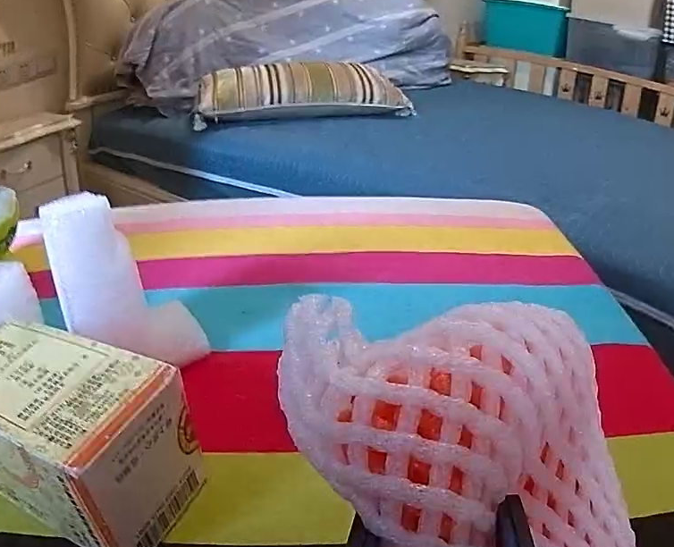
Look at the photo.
Is there a striped tablecloth in view? (yes/no)
=> yes
What distance separates pixel (x=221, y=493) from the camera?
=> 0.18 m
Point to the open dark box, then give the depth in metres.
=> not in the image
Find a small cardboard box. Give the pixel, then the depth in metres.
=> (x=75, y=433), 0.14 m
does pixel (x=178, y=190) sit further than 3 m away from the lens
(yes/no)
=> no
